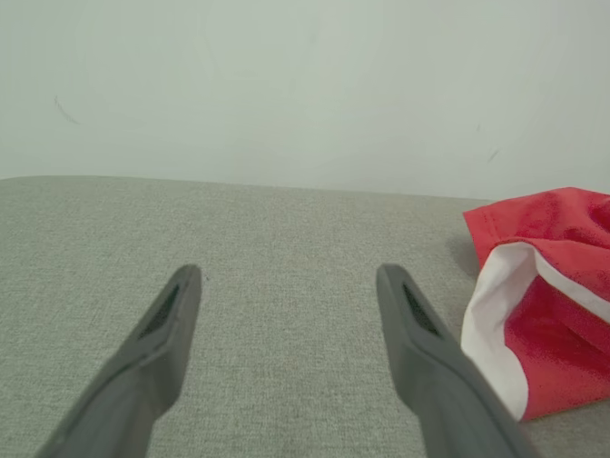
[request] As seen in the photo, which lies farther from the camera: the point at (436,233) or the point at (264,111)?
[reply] The point at (264,111).
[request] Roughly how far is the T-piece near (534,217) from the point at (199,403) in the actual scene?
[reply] Not in view.
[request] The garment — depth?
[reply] 20.6 cm.
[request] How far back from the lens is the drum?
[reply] Not in view.
